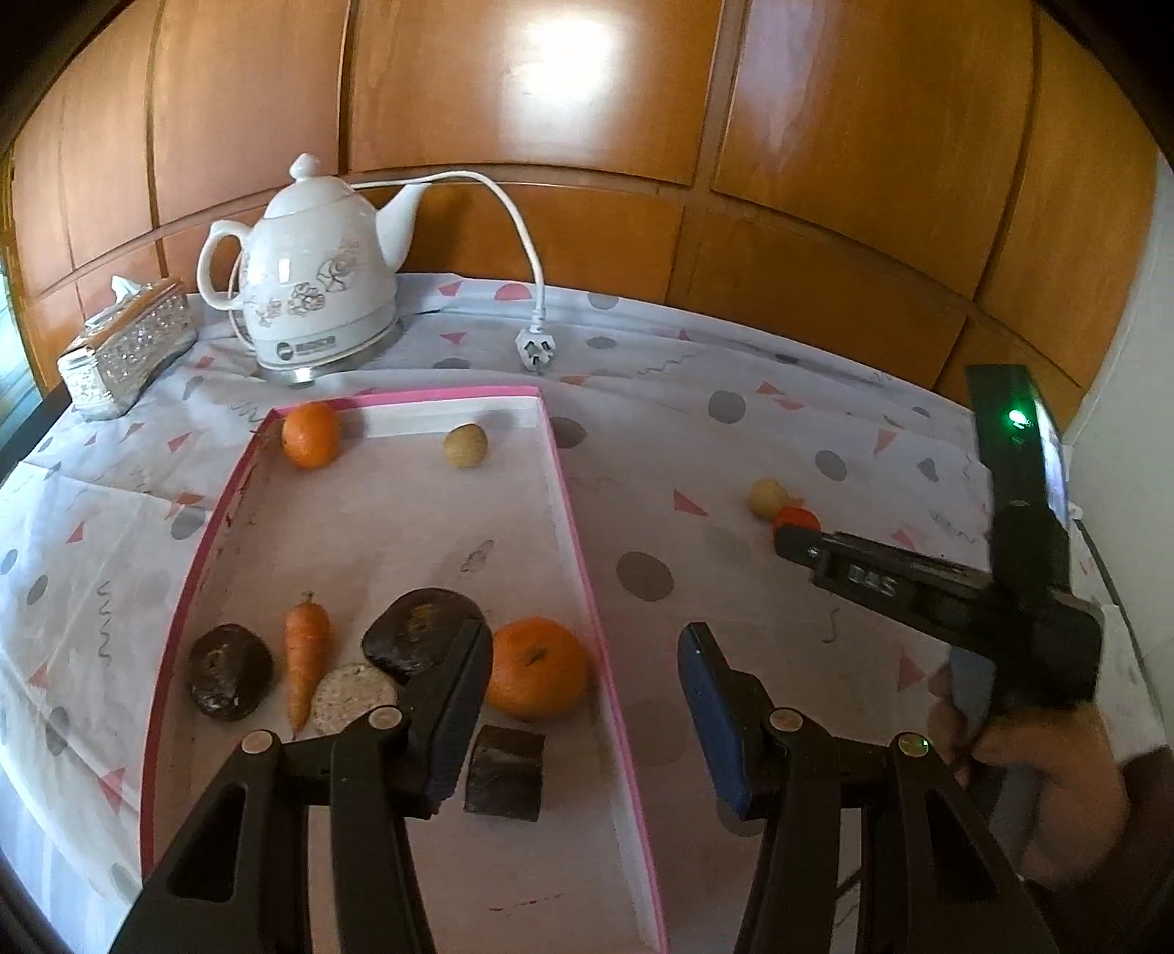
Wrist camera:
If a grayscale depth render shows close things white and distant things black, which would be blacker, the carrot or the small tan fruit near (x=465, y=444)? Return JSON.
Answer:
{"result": "the small tan fruit"}
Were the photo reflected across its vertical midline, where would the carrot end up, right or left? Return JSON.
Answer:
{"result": "right"}
